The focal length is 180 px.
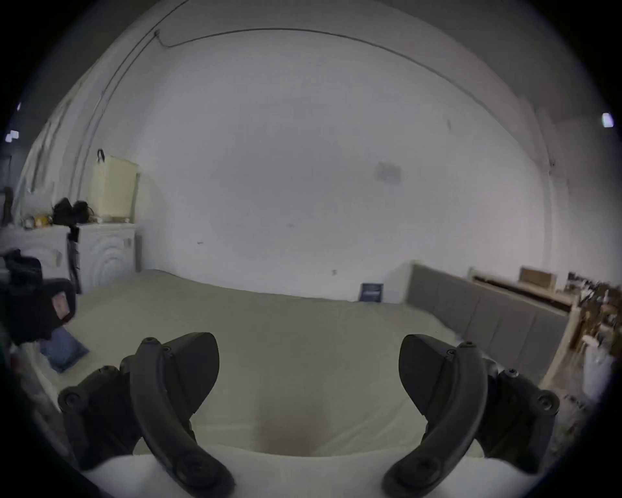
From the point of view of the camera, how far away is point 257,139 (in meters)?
1.130

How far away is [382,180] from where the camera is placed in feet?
4.091

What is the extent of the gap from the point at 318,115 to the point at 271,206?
2.577ft

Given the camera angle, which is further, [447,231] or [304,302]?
[447,231]

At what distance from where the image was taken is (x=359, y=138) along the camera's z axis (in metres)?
1.200

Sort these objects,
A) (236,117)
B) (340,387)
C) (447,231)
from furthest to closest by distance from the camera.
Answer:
1. (447,231)
2. (236,117)
3. (340,387)

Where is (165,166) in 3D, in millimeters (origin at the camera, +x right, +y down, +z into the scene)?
(-1166, -659, 1069)

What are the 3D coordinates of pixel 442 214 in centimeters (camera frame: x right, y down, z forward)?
(114.6, -30.0, 132.2)

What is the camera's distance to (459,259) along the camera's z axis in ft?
4.526

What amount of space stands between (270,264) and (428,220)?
129.4 centimetres

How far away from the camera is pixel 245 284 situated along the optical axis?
1.220m

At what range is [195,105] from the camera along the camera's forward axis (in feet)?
3.366

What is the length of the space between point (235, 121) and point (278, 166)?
536mm

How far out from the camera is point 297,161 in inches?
46.33

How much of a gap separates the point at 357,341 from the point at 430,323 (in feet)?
1.535

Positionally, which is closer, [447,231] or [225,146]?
[225,146]

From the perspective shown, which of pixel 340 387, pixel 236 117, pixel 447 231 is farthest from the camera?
pixel 447 231

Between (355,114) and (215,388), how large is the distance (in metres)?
1.754

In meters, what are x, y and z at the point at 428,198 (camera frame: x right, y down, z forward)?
(0.980, -0.420, 1.297)

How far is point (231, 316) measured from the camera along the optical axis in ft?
2.534

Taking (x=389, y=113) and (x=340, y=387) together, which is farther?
(x=389, y=113)

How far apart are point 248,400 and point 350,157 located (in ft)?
4.679

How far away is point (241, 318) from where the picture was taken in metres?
0.767
